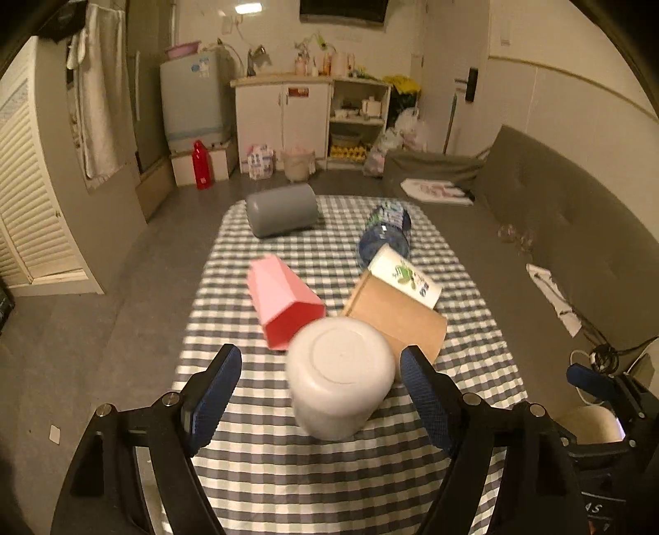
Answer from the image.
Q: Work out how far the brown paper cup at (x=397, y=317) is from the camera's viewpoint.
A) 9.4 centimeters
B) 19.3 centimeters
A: B
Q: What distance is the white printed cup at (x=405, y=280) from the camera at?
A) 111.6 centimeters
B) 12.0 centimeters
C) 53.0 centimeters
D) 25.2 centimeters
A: D
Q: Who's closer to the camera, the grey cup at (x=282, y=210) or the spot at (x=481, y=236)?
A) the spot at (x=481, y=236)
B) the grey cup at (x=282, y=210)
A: B
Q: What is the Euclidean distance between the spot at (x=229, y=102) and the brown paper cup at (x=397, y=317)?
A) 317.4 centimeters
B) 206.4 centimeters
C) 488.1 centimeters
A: B
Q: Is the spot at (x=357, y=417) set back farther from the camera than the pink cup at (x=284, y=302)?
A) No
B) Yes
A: A
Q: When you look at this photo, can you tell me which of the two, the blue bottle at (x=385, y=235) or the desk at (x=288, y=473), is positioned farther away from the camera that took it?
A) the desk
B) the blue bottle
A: B
